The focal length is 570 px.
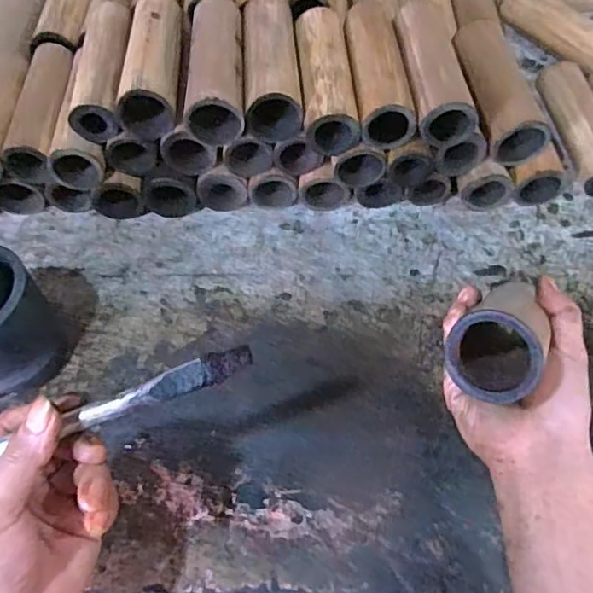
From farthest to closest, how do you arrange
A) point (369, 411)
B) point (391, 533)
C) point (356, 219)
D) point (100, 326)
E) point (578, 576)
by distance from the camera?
point (356, 219), point (100, 326), point (369, 411), point (391, 533), point (578, 576)

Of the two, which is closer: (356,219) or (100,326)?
(100,326)

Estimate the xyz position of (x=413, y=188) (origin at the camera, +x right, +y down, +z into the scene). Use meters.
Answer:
(0.125, -0.116, 0.610)

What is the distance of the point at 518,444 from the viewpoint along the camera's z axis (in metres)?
0.347

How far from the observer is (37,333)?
0.524 meters

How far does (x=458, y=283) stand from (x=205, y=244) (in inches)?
10.39

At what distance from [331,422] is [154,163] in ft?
1.046

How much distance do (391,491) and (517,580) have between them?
0.131m

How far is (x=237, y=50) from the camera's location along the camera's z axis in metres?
0.566

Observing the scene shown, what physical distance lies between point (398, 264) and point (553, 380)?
9.79 inches

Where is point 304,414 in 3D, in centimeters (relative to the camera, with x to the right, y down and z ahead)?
(0.6, 10.2, 50.0)

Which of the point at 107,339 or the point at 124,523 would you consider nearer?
the point at 124,523

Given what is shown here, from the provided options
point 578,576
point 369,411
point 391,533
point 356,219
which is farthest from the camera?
point 356,219

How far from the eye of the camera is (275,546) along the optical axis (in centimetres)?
43.5

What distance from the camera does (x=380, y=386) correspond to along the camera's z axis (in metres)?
0.508

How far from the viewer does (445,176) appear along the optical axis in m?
0.596

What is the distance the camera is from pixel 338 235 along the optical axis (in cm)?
60.5

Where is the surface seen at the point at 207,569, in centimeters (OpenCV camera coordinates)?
(-6.6, 20.1, 42.6)

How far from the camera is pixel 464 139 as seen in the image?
54.5 cm

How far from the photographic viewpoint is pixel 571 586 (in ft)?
1.040

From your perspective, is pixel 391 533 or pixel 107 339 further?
pixel 107 339

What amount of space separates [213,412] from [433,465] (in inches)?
7.45

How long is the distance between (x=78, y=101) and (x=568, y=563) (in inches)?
20.83
